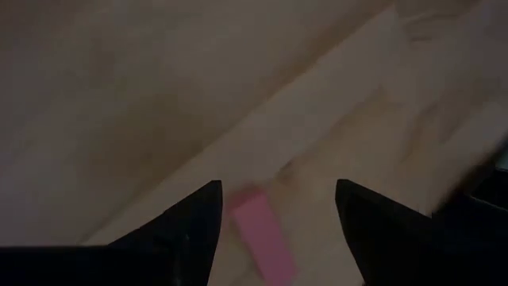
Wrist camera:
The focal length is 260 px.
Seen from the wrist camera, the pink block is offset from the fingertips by 0.005 m to the left.
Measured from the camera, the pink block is 0.202 m away.
